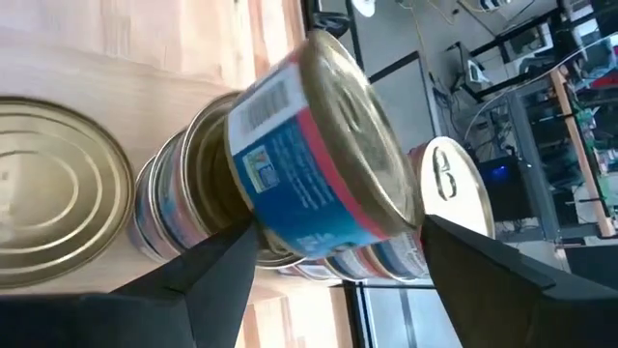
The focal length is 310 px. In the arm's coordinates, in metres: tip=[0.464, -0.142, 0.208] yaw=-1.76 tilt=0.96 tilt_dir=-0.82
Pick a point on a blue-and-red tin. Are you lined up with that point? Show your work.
Blue-and-red tin: at (309, 156)
Spot straight below the gripper: (345, 229)
Offset right in the picture ≈ -0.027 m
Offset up in the picture ≈ 0.015 m
Picture right, in the arm's axes = (cos(yaw), sin(yaw)) = (cos(-1.76), sin(-1.76)) = (-0.188, -0.982)
Picture up, in the arm's axes = (-sin(yaw), cos(yaw)) = (0.982, -0.188)
Move = offset right × picture right + offset up × picture up = -0.027 × (-0.188, -0.982) + 0.015 × (0.982, -0.188) = (0.020, 0.024) m
New position = tip + move = (0.464, -0.142) + (0.020, 0.024) = (0.484, -0.118) m
Length of the move = √(0.020² + 0.024²) = 0.031 m
Lined up (within 0.02 m)? 0.031 ≥ 0.02, so no
